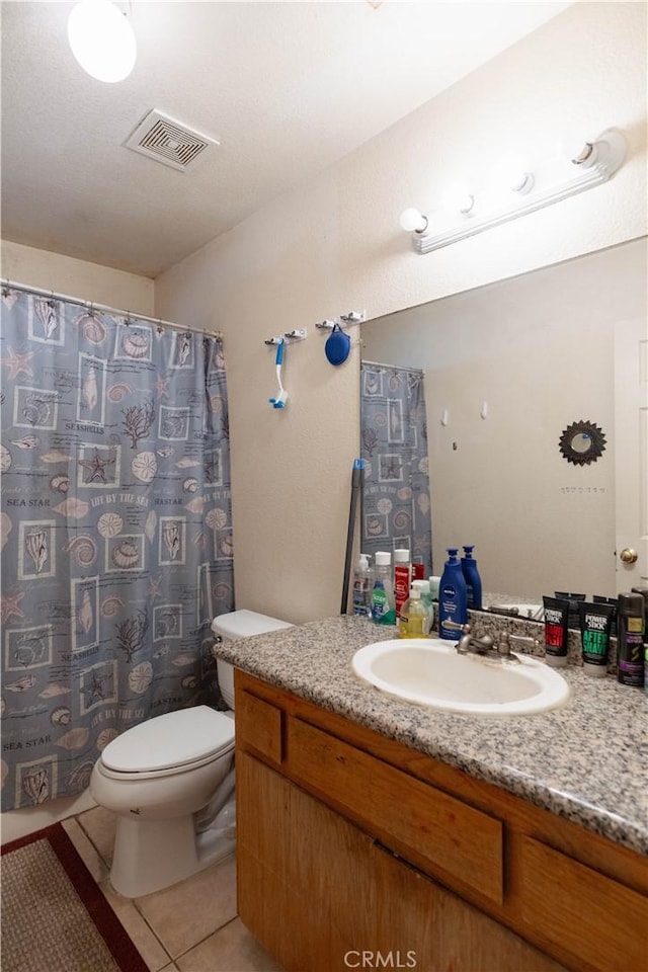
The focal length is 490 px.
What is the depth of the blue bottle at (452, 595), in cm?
133.2
